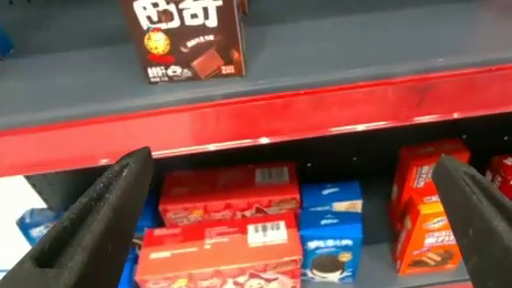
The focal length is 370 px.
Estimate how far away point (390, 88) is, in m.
0.309
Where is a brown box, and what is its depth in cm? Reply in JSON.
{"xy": [181, 12], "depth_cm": 28.3}
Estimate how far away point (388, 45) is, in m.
0.346
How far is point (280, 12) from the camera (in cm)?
42.6
